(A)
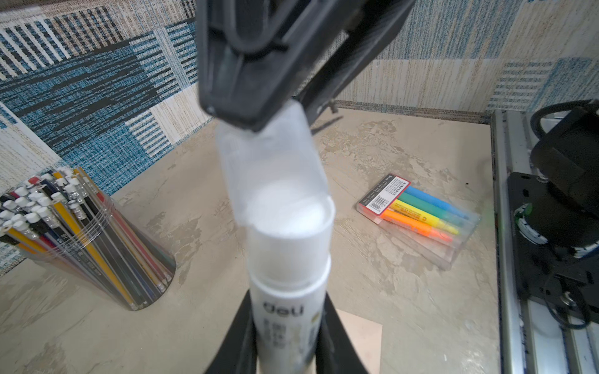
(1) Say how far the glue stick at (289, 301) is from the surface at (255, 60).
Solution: 5.5 centimeters
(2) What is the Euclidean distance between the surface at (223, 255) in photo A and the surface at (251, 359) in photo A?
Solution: 28.8 centimeters
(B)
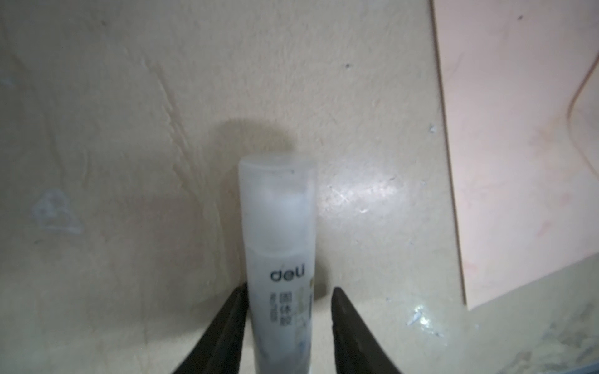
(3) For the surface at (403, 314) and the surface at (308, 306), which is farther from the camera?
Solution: The surface at (403, 314)
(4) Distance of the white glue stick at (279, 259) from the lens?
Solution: 6.8 centimeters
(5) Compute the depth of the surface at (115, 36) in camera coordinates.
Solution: 6.4 centimeters
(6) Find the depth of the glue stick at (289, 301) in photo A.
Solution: 5.6 centimeters
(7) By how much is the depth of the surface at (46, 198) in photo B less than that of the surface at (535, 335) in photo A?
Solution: 13.7 centimeters
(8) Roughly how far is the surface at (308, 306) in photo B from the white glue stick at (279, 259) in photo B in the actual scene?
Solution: 2.5 centimeters
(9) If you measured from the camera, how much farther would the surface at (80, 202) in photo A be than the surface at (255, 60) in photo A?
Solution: 16.5 centimeters
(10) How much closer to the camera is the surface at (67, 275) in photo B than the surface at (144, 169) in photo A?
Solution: 50.2 centimeters
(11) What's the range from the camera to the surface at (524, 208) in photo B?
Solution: 10.0 centimeters
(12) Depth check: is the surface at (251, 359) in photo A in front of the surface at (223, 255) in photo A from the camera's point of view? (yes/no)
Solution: Yes
